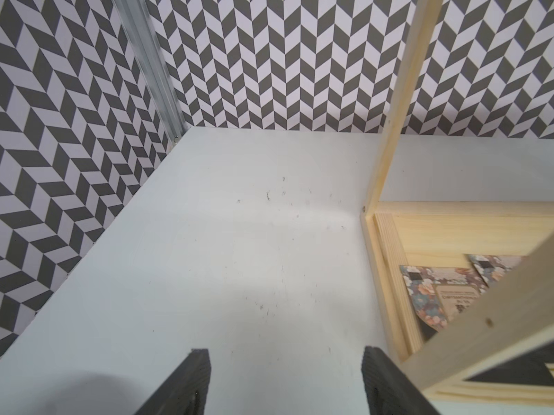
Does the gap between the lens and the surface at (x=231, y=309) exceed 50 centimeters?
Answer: no
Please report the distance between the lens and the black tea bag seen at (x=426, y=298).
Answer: approximately 20.9 centimeters
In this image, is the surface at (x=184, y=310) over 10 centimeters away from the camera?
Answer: yes
